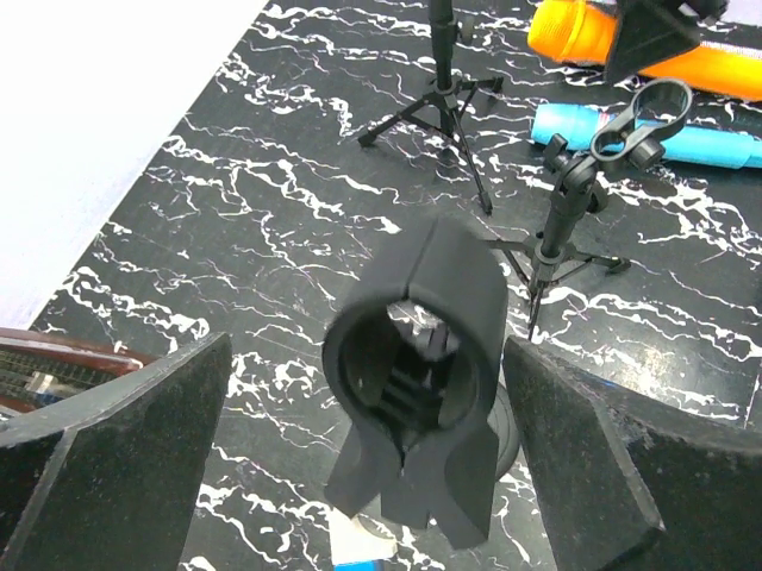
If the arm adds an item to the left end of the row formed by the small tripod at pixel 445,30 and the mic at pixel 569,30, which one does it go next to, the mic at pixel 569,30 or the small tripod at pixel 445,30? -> the small tripod
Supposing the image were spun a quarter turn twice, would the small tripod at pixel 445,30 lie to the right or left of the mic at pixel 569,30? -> right
